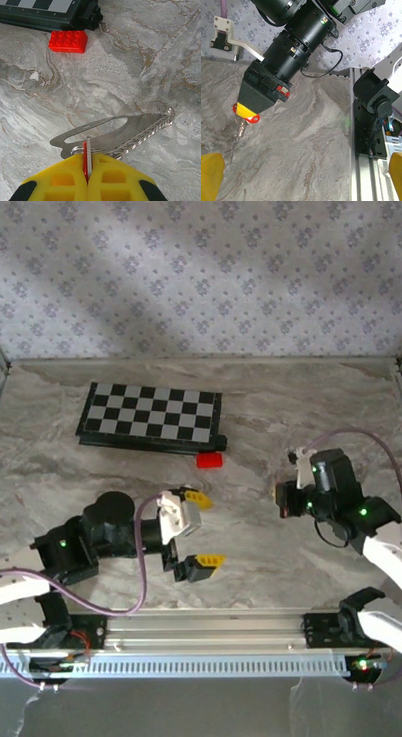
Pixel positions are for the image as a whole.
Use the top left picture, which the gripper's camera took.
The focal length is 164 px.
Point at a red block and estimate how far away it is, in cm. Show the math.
Pixel: (68, 42)
Endpoints: (49, 42), (87, 42)
Size in pixels = 87 - 49 = 38 px
Physical size ~ 6.7 cm
Distance from the camera = focal length * physical size / size in pixels = 164 * 6.7 / 38 = 28.9 cm
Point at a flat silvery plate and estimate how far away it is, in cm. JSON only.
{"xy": [141, 122], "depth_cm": 21.8}
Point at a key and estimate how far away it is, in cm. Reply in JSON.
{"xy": [85, 155], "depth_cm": 8.2}
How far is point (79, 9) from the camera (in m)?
0.265
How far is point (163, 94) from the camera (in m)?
0.218
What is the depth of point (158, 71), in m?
0.229
